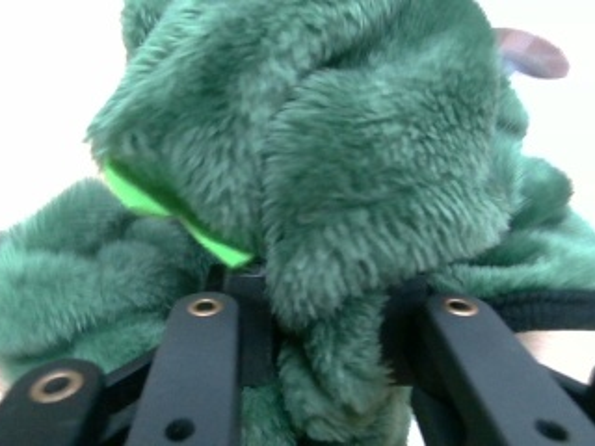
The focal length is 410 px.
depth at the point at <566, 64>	8 in.
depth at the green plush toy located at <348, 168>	3 in.
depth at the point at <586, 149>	7 in.
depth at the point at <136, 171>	3 in.
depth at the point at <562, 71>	8 in.
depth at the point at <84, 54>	7 in.
